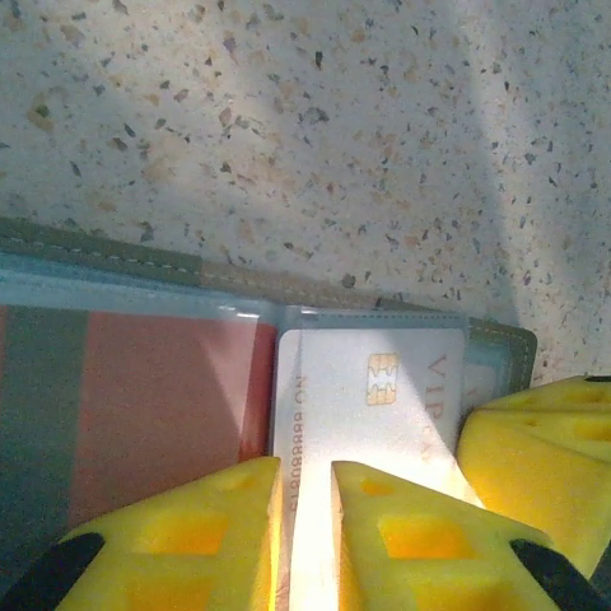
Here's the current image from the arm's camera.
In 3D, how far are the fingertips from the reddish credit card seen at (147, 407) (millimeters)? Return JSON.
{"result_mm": 33}
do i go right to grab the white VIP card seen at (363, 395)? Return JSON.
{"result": true}
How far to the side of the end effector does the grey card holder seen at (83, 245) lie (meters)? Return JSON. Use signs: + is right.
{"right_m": -0.039}
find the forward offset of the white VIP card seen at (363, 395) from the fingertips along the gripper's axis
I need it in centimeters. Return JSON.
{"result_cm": 1.6}
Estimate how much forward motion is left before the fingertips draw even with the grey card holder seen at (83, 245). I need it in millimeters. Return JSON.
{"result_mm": 13}
